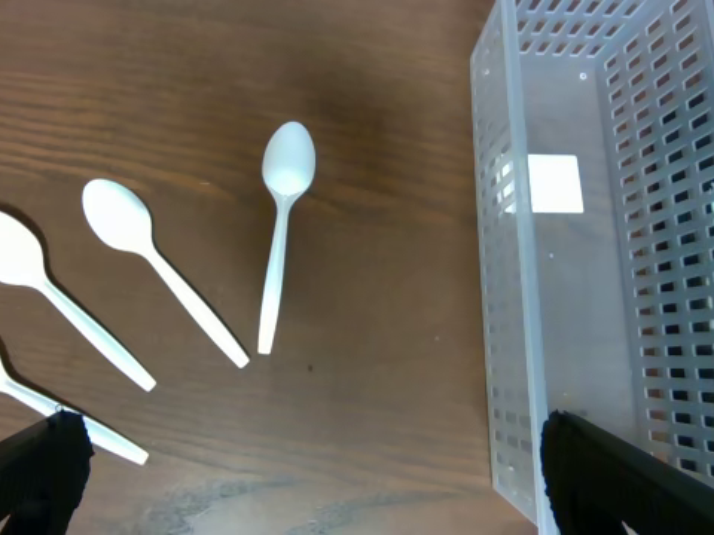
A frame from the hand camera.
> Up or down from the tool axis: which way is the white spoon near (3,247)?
down
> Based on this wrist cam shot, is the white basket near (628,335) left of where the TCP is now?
nope
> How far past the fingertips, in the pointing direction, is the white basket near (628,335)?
21.1cm
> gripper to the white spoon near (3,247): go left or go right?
left
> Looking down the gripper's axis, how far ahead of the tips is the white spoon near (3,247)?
22.2cm
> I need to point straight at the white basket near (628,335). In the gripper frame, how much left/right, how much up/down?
right: 22.4cm, down: 11.8cm
